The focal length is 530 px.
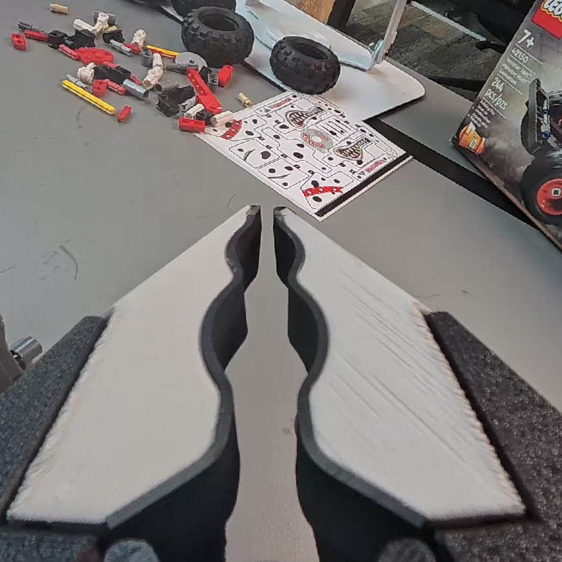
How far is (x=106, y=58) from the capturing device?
35.9 cm

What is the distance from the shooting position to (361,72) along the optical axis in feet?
1.57

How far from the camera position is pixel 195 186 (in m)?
0.30

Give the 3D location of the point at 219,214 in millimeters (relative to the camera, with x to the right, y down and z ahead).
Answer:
(-34, -37, 285)

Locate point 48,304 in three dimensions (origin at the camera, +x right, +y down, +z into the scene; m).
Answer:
(-0.094, 0.009, 0.212)

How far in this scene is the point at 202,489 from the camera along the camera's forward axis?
0.230 feet

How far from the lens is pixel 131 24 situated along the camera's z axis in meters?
0.42

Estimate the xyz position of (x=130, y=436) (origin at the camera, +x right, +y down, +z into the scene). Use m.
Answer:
(-0.021, 0.021, 0.074)

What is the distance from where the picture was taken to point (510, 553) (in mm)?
62

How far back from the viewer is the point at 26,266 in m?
0.22

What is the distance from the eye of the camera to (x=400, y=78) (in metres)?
0.50

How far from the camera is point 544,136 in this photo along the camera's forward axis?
14.28 inches
